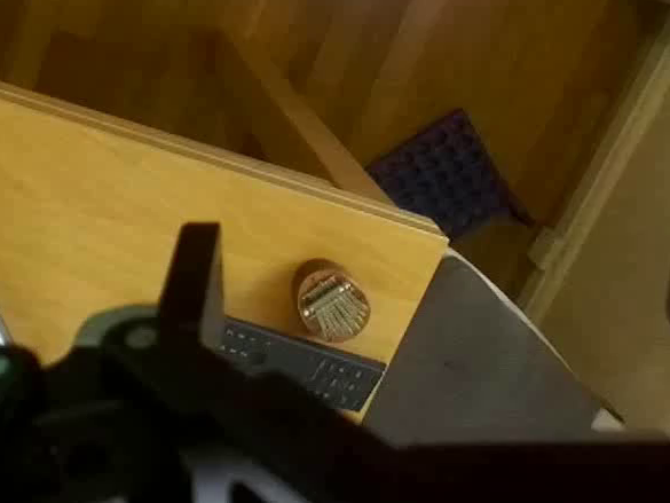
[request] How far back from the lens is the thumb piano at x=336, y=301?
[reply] About 599 millimeters.
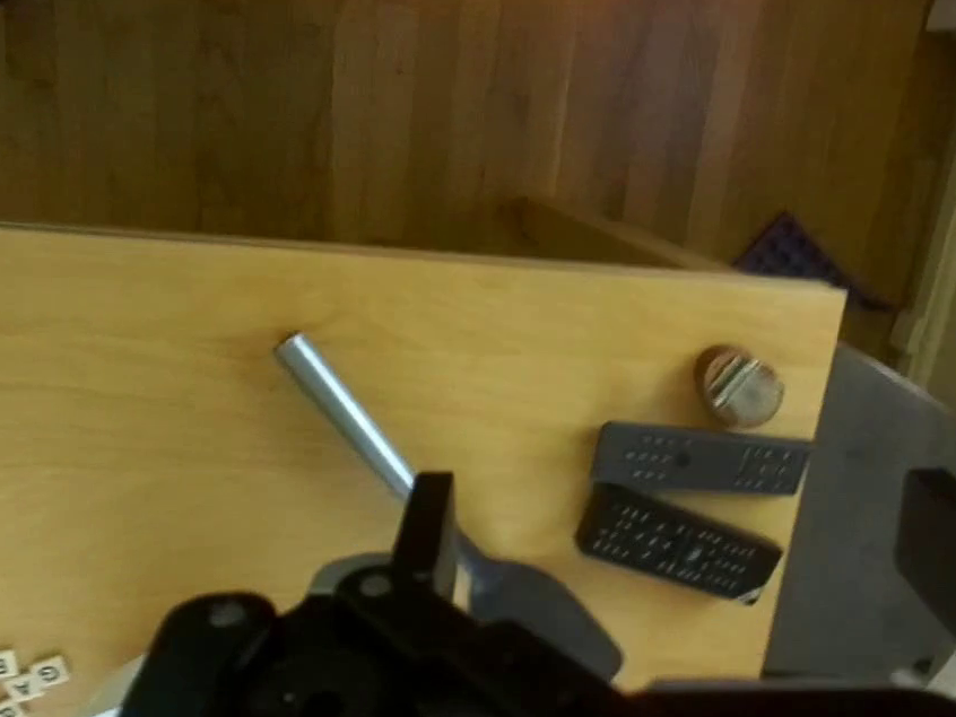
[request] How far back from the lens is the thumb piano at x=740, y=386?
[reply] About 551 millimeters.
